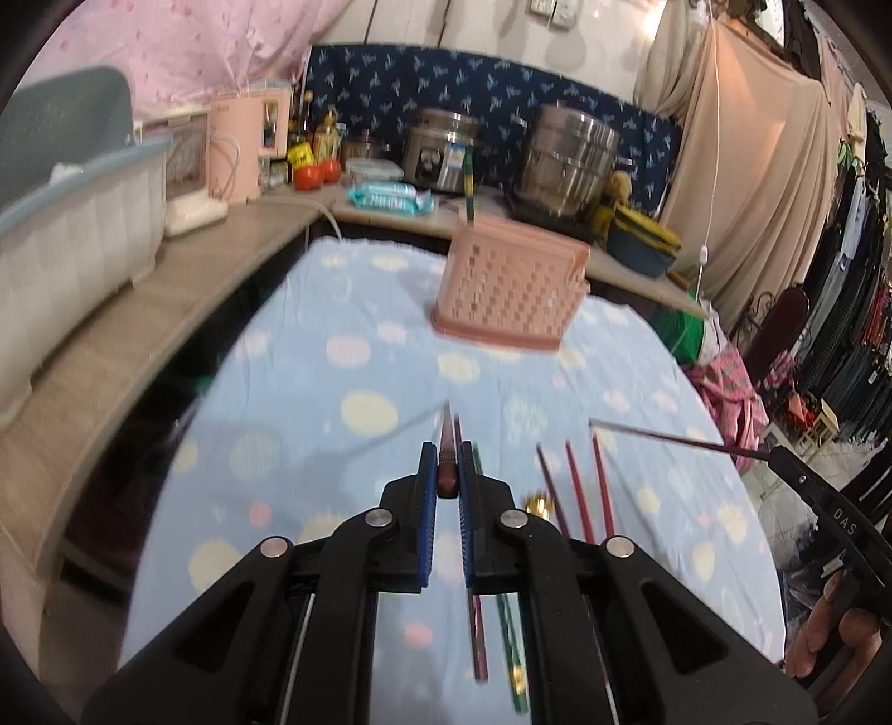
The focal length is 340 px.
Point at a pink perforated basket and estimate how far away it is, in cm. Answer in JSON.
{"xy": [507, 290], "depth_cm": 39.7}
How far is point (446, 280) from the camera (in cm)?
40.6
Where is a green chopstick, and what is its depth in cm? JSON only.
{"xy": [510, 641], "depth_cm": 17.8}
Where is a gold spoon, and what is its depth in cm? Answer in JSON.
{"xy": [538, 504], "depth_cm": 26.2}
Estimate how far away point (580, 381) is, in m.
0.42
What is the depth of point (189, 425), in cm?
25.1
